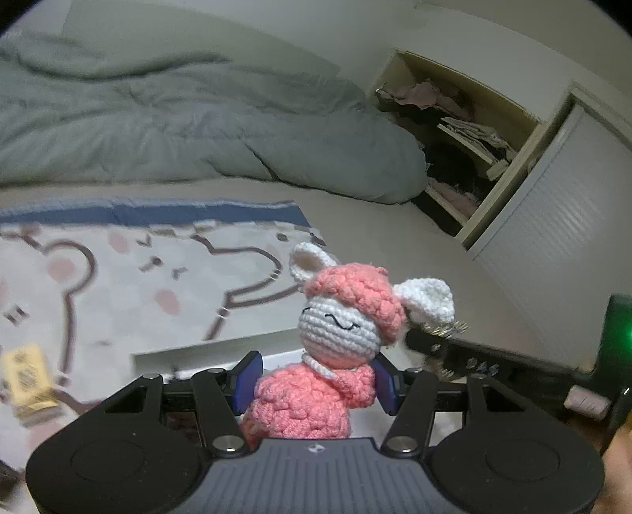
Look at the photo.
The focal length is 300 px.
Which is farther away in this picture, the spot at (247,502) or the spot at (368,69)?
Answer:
spot at (368,69)
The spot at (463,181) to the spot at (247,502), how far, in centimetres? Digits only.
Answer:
139.8
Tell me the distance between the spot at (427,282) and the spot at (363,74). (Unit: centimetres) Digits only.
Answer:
144.6
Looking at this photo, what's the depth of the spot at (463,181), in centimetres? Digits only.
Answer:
114.6
